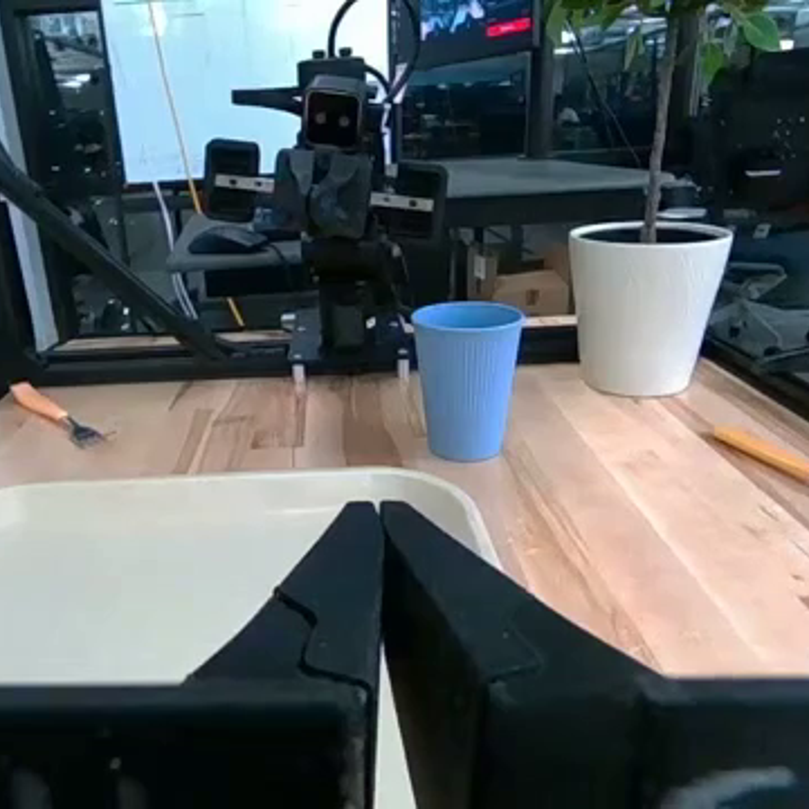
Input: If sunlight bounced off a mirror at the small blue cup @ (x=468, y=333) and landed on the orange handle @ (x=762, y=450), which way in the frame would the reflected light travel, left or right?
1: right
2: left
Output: 1: right
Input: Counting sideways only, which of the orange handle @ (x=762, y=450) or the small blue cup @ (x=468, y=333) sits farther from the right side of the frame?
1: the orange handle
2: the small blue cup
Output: 2: the small blue cup
